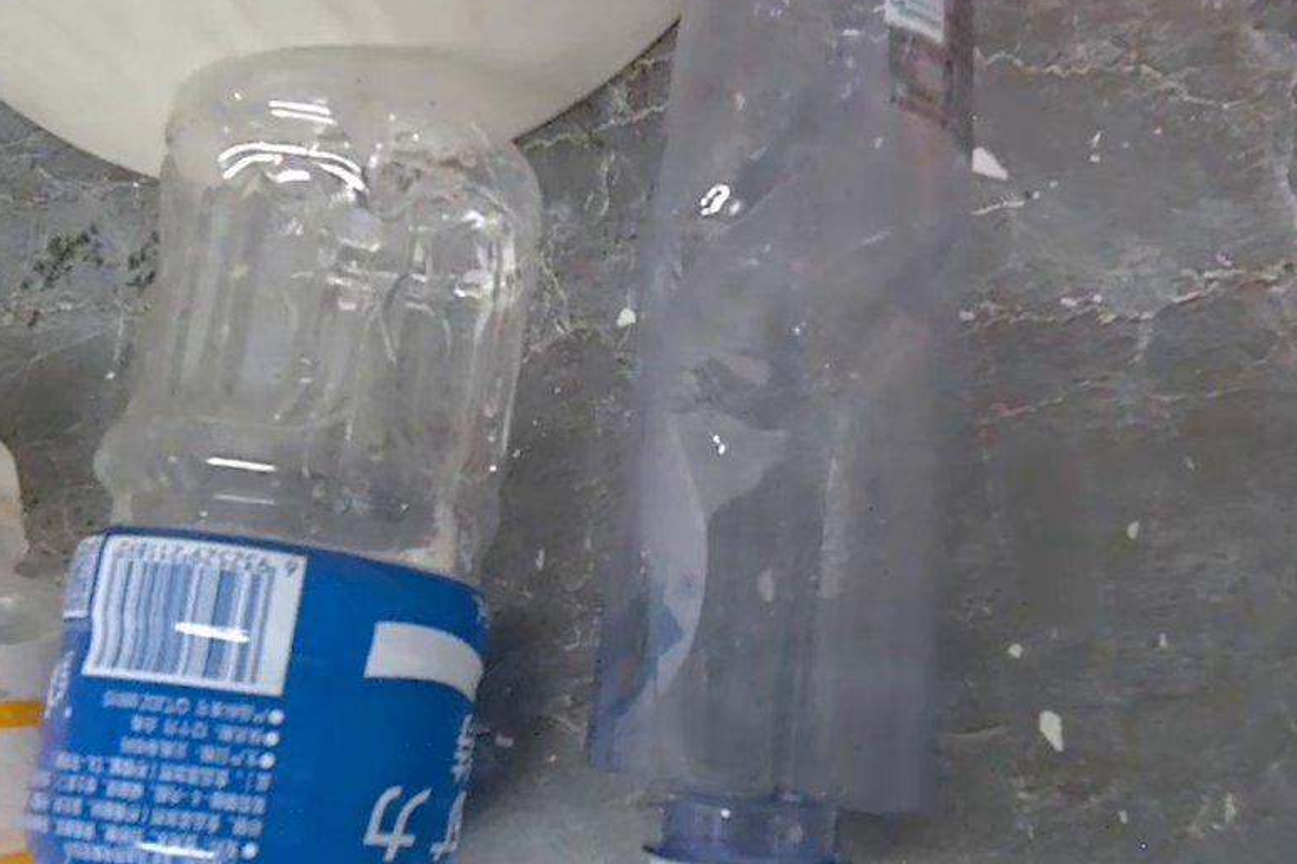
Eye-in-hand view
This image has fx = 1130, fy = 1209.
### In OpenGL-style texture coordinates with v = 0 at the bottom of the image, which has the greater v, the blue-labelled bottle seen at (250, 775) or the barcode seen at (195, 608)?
the barcode

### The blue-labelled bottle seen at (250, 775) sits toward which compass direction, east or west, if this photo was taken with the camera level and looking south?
east

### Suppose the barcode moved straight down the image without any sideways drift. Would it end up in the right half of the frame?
no

